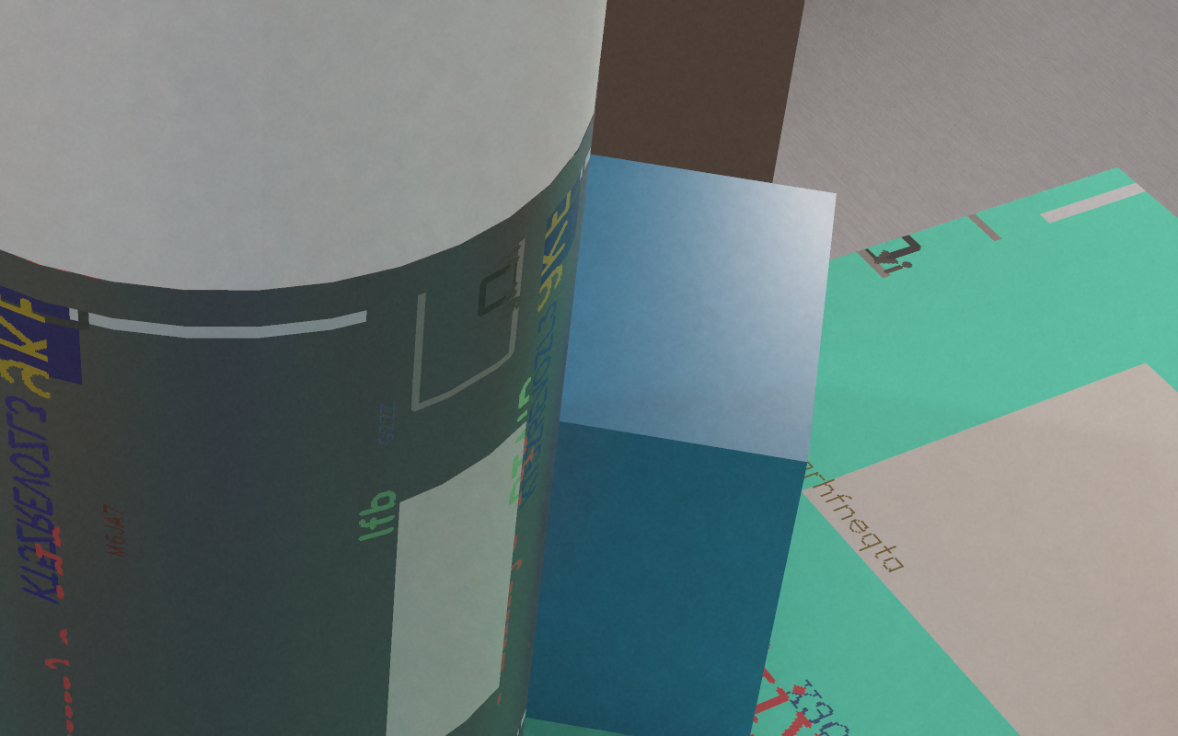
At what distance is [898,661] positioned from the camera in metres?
0.397

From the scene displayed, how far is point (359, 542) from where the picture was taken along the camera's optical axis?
0.805ft

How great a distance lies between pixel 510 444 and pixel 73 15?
74 millimetres

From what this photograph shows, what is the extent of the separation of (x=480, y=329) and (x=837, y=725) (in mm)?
167

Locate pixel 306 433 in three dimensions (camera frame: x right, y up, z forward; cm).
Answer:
(-2.7, -0.6, 23.2)

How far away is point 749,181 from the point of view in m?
0.385

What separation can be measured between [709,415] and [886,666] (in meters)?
0.074

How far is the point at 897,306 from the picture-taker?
465mm

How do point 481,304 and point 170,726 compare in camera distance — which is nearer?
point 481,304

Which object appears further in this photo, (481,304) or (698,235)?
(698,235)

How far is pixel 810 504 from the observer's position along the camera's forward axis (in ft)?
1.385

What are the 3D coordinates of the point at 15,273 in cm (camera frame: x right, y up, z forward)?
(-5.2, 0.9, 22.1)

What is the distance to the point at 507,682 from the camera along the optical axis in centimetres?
28.6

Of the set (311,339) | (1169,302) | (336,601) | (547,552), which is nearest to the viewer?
(311,339)

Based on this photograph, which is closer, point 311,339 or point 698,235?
point 311,339

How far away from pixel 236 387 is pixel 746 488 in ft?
0.423

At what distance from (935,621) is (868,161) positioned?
1650mm

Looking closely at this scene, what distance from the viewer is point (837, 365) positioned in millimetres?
451

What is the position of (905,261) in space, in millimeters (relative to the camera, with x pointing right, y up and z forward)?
(62, 21, 476)

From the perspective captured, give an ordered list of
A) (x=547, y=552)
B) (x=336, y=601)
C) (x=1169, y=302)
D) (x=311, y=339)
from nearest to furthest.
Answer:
(x=311, y=339), (x=336, y=601), (x=547, y=552), (x=1169, y=302)

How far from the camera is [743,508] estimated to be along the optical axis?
0.345 meters

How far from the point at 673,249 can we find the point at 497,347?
0.132 m

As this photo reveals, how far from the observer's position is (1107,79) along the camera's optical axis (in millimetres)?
2157
